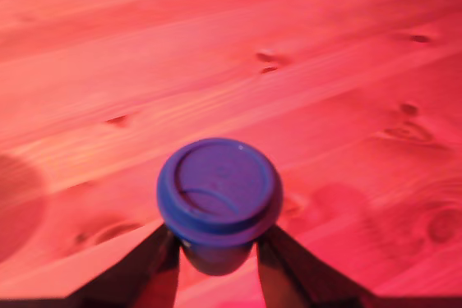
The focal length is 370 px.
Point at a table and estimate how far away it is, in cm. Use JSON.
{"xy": [59, 66], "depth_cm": 31.7}
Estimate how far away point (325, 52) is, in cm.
35.0
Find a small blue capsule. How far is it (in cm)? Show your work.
Position in the image: (219, 194)
Edge pixels: (177, 235), (260, 152)
Apparent size = sqrt((260 - 177)^2 + (235 - 152)^2) = 117 px
Physical size: about 3.3 cm
Depth = focal length * physical size / apparent size = 370 * 3.3 / 117 = 10.4 cm
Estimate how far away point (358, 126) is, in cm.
29.9
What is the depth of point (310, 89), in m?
0.320
